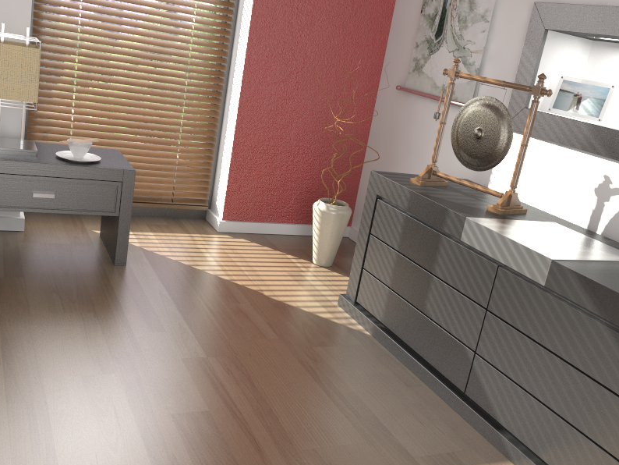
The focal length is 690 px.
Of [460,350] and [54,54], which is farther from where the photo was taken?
[54,54]

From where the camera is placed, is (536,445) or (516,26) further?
(516,26)

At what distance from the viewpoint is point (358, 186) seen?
4.01 meters

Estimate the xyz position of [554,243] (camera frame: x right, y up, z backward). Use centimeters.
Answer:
(76, -3, -212)

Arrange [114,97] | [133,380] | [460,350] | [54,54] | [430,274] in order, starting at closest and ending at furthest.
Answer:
[133,380] → [460,350] → [430,274] → [54,54] → [114,97]

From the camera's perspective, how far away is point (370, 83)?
3835 millimetres

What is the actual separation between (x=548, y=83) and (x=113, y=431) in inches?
83.5

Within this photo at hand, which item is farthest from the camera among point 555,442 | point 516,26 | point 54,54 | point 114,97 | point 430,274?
point 114,97

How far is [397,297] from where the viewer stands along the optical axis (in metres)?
2.62

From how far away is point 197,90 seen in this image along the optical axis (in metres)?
3.64

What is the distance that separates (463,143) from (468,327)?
2.45 ft

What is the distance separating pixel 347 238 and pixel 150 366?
2023mm

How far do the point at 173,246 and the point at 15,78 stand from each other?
3.42ft

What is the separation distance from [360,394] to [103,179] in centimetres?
139

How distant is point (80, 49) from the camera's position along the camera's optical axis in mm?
3396

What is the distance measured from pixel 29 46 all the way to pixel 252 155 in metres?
1.22

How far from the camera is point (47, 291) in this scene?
262cm

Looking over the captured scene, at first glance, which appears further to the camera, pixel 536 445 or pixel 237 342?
pixel 237 342

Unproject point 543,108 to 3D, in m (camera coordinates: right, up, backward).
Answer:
(0.97, 0.51, -2.85)

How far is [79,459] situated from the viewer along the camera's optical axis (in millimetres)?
1698

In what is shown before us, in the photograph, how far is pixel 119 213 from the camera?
2.93 meters

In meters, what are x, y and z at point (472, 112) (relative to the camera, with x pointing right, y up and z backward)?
(0.61, 0.45, -2.57)

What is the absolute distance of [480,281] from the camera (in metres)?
2.20
